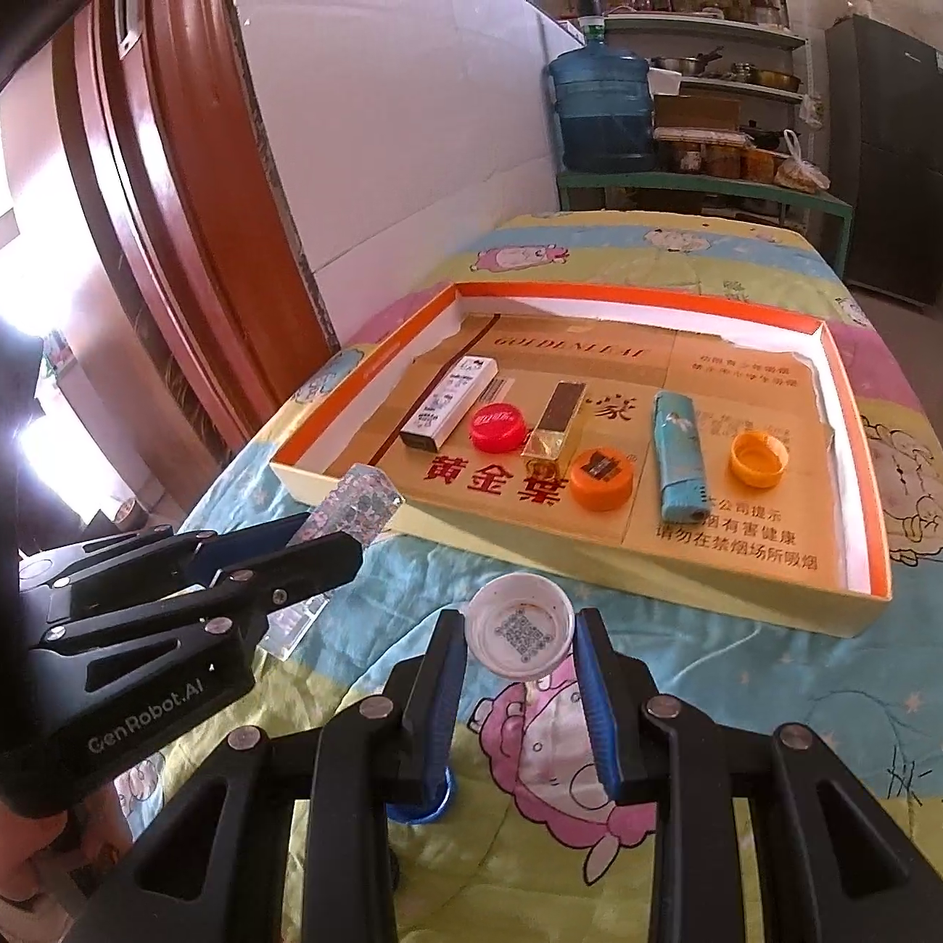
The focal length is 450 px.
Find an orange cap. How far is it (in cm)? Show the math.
Location: (600, 476)
Edge pixels: (569, 478), (633, 478)
Span in pixels = 633 − 569 = 64 px
Real span ≈ 3.0 cm
Distance from the camera = focal length × real span ÷ span in pixels = 450 × 3.0 ÷ 64 = 21.1 cm
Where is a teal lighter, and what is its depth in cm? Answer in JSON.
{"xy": [677, 437], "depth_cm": 20.9}
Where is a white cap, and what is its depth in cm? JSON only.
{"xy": [520, 620], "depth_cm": 11.6}
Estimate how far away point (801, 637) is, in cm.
14.9
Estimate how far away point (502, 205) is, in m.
0.667
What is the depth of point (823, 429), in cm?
21.5
